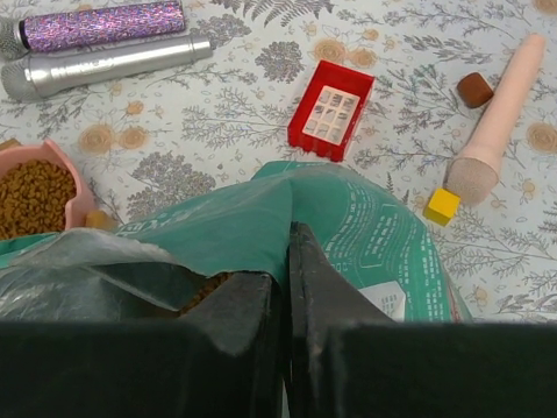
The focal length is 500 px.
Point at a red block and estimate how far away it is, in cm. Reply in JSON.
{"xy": [335, 97], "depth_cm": 57.7}
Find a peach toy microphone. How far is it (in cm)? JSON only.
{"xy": [469, 182], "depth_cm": 49.5}
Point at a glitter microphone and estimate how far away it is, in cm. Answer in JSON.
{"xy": [51, 33], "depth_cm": 57.7}
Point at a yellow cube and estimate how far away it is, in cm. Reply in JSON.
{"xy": [444, 202], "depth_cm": 49.6}
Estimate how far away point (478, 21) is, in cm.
62.6
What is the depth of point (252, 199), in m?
0.144
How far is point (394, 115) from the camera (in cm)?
56.8
